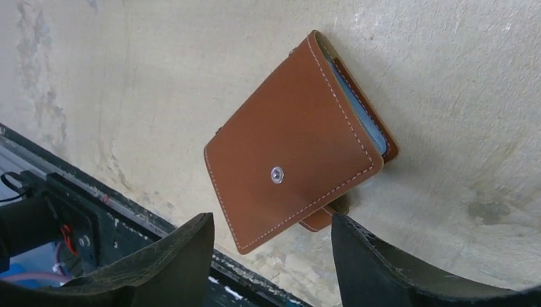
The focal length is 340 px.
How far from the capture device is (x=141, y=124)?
0.296 m

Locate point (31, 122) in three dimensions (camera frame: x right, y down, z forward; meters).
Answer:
(-0.316, -0.041, 0.452)

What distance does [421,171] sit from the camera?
0.162 metres

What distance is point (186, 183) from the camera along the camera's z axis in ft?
0.911

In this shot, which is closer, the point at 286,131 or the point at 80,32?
the point at 286,131

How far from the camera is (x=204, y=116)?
245mm

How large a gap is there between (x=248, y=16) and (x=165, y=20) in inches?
3.07

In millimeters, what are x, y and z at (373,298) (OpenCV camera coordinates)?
(26, 36, 84)

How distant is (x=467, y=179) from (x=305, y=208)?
74mm

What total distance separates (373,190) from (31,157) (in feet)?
1.630

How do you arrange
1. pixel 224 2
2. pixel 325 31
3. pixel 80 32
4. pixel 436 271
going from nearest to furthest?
pixel 436 271 < pixel 325 31 < pixel 224 2 < pixel 80 32

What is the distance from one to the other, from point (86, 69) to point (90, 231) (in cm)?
18.3

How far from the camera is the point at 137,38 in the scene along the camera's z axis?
271 mm

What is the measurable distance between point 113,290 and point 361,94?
5.53 inches

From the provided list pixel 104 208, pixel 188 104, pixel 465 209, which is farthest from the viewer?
pixel 104 208

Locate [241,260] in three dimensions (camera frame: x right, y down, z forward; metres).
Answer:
(-0.023, 0.082, 0.260)

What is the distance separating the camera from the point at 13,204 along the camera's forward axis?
1.339ft

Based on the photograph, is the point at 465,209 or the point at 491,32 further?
the point at 465,209

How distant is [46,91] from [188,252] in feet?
1.281

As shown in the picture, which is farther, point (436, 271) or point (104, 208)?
point (104, 208)

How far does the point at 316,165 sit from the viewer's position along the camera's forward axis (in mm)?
156

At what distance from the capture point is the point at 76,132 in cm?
37.8

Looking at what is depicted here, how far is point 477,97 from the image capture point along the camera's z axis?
0.141 m
